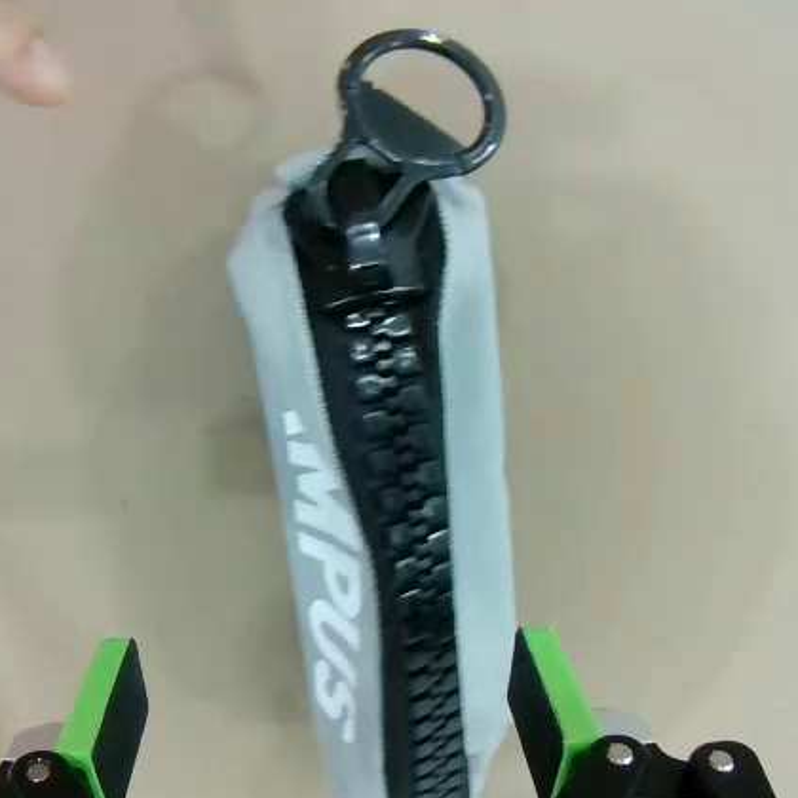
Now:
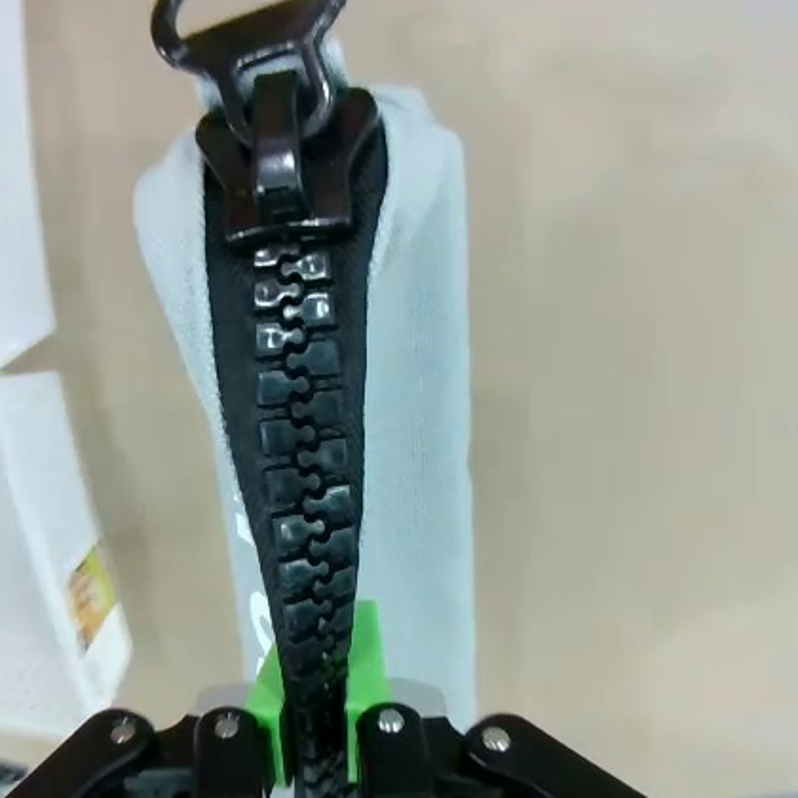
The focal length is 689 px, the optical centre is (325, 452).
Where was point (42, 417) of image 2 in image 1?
out of view
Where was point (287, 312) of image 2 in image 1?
moved
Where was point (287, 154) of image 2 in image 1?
moved
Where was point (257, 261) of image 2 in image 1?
moved
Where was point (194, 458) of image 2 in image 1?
[42, 638]
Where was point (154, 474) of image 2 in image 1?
out of view
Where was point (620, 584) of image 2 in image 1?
hidden
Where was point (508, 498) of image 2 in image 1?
hidden
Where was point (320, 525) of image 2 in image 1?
moved
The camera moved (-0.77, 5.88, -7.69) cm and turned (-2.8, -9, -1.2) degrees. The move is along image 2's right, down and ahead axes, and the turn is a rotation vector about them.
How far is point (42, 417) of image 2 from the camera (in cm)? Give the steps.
In image 1: out of view, so can't triangulate
Depth by eye ~ 33.5 cm
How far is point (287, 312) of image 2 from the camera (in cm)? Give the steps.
In image 1: it moved, so can't triangulate
Depth by eye ~ 10.3 cm
